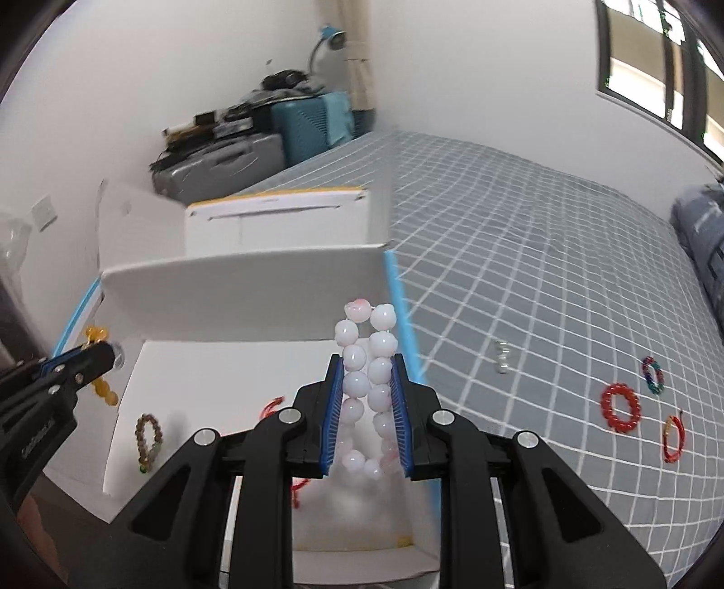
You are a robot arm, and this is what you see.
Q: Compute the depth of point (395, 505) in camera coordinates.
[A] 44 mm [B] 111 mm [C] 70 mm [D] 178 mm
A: D
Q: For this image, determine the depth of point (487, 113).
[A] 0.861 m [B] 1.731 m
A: A
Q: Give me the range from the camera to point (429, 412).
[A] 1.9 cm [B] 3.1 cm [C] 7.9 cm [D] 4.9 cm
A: C
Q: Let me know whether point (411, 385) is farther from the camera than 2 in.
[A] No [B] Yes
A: B
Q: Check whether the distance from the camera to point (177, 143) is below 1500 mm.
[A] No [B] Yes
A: B
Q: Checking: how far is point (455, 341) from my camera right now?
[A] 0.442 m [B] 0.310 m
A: B
